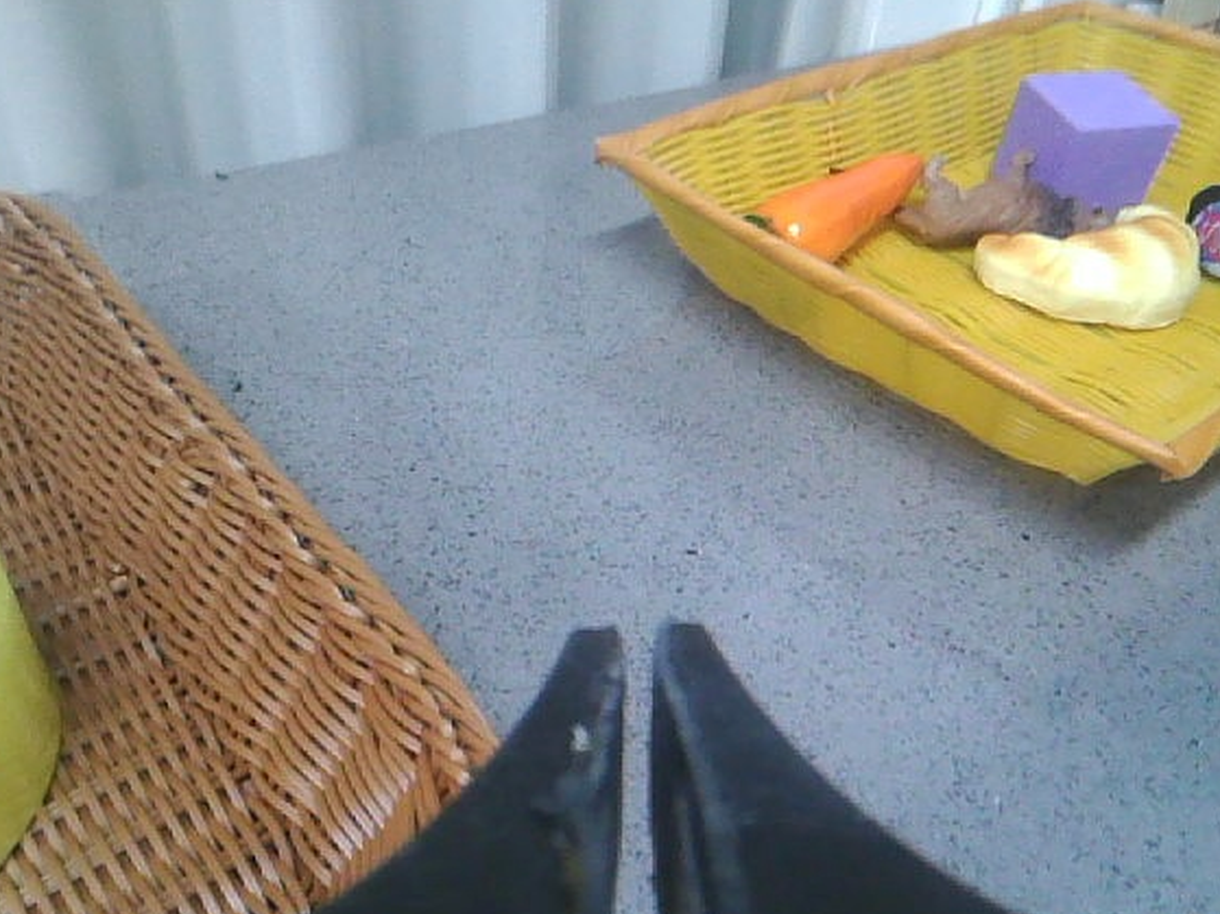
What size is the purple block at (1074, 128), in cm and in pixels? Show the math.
Actual size ≈ 8.1 cm
Edge pixels: (1012, 109), (1165, 156)
Size in pixels = sqrt((1165 - 1012)^2 + (156 - 109)^2) = 160 px
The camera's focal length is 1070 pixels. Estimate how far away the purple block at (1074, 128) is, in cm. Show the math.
Distance = focal length * actual size / size in pixels = 1070 * 8.1 / 160 = 54.2 cm
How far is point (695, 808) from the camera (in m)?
0.08
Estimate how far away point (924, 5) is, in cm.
78.8
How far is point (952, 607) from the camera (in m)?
0.36
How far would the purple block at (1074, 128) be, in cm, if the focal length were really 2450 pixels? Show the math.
Distance = focal length * actual size / size in pixels = 2450 * 8.1 / 160 = 124.0 cm
